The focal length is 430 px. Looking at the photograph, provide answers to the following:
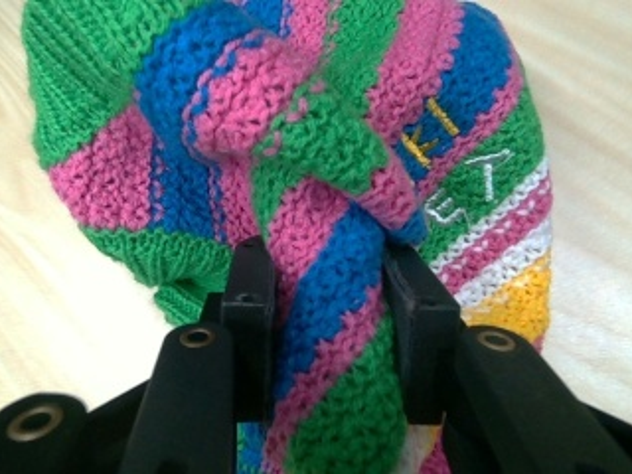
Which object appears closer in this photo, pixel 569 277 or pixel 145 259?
pixel 145 259

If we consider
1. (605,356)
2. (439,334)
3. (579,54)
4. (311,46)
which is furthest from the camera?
(579,54)

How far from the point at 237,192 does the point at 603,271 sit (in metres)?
0.122

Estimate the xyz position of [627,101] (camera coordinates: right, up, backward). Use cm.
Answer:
(10.5, 4.6, -15.4)

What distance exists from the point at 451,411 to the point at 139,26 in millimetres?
80

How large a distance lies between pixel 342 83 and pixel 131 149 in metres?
0.045

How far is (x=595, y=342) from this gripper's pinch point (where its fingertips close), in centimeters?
9.5

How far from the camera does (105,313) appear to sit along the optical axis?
0.166 m

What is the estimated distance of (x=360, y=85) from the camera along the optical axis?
0.084 meters

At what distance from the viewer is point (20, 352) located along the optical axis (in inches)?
6.61

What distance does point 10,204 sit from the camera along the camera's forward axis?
7.22 inches

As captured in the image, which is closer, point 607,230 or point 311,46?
point 311,46

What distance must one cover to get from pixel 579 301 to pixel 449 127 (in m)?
0.088

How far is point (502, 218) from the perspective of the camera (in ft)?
0.319

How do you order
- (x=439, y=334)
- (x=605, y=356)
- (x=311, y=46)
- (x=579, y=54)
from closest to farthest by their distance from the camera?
1. (x=439, y=334)
2. (x=311, y=46)
3. (x=605, y=356)
4. (x=579, y=54)

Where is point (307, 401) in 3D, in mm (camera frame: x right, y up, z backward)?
(-2, -28, -74)

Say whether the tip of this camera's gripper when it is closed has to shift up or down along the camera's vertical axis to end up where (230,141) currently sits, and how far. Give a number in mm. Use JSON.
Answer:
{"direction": "up", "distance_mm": 23}

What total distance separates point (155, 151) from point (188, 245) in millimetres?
23

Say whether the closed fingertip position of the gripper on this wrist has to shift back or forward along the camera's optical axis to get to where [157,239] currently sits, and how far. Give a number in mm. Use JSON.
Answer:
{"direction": "back", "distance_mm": 19}

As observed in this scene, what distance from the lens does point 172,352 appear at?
0.063 metres

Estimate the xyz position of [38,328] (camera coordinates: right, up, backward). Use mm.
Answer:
(-116, -38, -169)

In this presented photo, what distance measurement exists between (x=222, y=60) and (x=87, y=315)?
0.139 m

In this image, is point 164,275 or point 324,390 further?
point 164,275

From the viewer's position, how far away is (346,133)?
73 millimetres

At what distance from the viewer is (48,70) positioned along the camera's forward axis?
0.076m

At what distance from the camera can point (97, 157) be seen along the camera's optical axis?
0.274 feet

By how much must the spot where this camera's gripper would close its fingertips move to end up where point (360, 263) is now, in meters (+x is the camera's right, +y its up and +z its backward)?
(0.009, 0.002, 0.033)
